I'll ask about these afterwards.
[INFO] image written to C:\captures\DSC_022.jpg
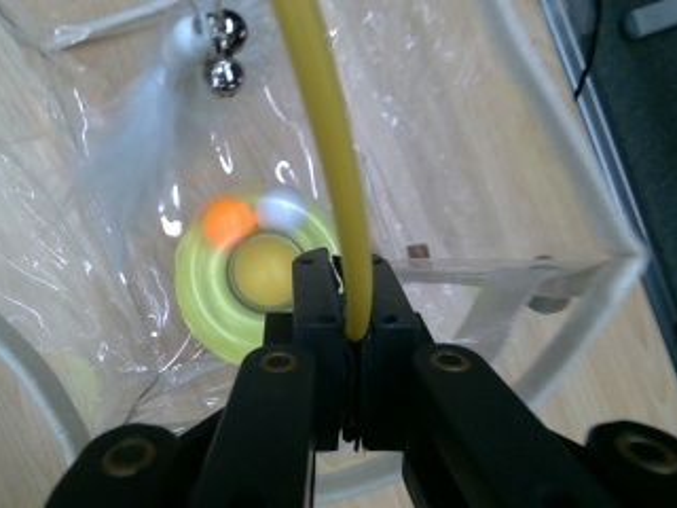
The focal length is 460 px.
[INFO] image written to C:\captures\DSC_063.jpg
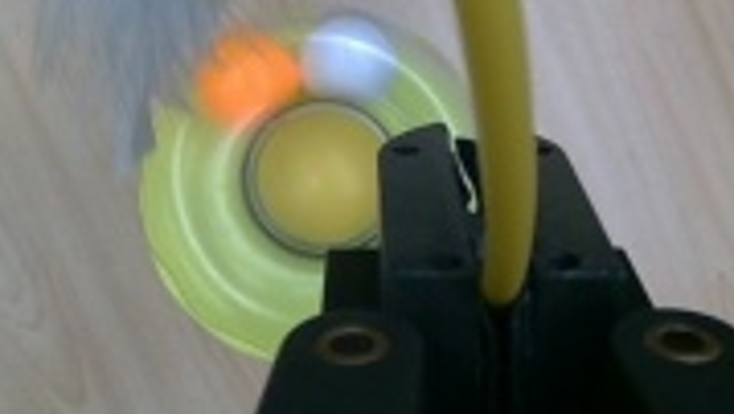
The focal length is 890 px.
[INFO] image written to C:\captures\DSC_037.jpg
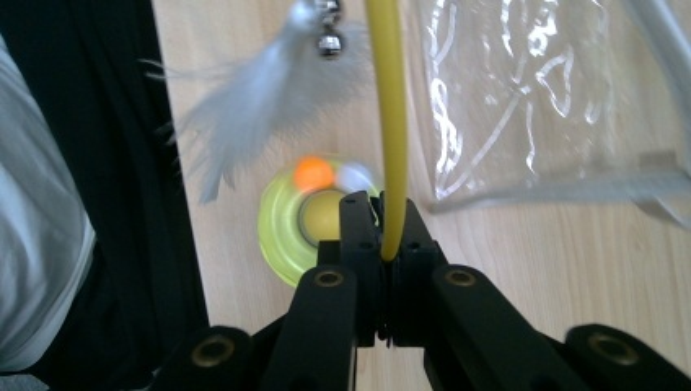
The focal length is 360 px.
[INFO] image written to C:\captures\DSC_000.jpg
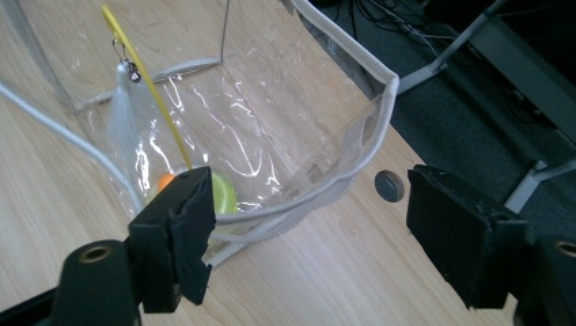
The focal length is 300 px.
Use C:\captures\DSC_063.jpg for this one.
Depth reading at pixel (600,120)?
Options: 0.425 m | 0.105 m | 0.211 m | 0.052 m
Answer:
0.425 m
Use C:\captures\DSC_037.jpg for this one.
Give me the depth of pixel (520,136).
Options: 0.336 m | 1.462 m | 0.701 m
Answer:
0.336 m
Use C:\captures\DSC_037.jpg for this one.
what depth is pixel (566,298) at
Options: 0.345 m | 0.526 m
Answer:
0.345 m
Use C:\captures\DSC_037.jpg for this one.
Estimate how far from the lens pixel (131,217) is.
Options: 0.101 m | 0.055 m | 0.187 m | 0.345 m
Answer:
0.345 m
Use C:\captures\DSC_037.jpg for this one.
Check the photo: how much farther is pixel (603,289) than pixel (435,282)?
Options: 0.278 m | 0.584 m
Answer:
0.278 m
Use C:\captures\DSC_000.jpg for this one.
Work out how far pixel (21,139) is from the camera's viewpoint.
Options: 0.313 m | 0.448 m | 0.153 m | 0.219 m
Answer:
0.313 m
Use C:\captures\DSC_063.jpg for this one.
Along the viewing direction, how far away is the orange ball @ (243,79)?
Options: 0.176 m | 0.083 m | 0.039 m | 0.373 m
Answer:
0.176 m
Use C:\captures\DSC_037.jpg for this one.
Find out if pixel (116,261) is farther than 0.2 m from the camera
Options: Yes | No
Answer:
Yes
